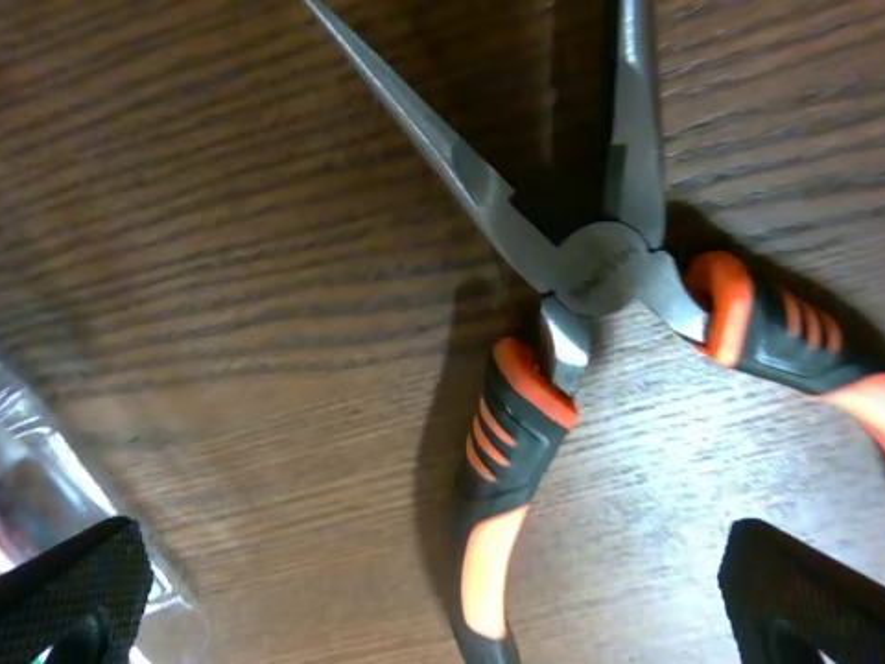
Is the handle at column 775, row 338 in the direction the gripper goes when it moves left in the camera image?
No
Nudging the handle at column 775, row 338 sideways with fingers on its left side in the camera's view: toward the gripper or away from the gripper?
Away from the gripper
If you cut the picture in two and binned the half without the pliers at column 734, row 312, which half, right or left, did you bin?
Left
